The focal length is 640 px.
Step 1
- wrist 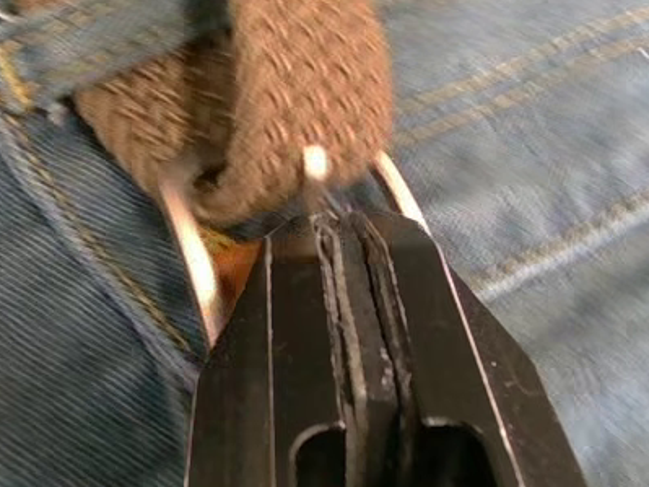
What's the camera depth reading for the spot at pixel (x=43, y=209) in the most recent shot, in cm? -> 11.1
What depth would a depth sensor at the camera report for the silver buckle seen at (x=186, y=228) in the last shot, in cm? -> 10.3
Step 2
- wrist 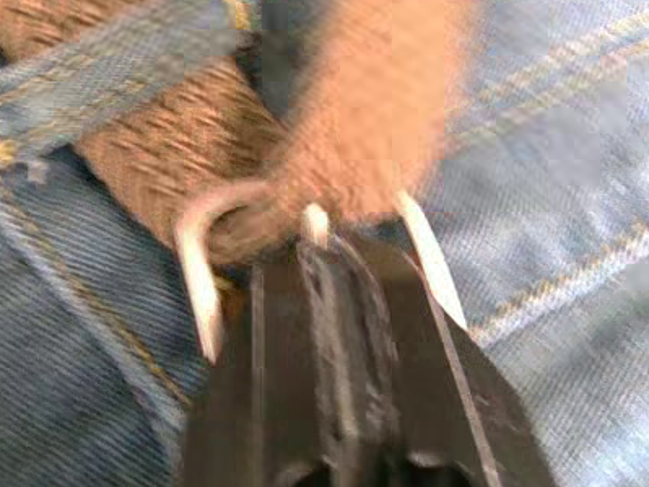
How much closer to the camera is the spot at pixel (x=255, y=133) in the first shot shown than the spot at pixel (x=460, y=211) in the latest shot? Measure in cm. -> 3.0
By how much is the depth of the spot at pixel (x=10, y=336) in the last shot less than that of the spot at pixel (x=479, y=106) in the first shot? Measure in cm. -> 3.7
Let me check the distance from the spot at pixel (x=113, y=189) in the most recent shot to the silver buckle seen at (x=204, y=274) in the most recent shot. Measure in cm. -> 2.8
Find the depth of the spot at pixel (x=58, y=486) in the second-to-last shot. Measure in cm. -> 9.7
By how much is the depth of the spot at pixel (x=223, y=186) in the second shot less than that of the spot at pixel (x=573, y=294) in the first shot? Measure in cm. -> 2.7
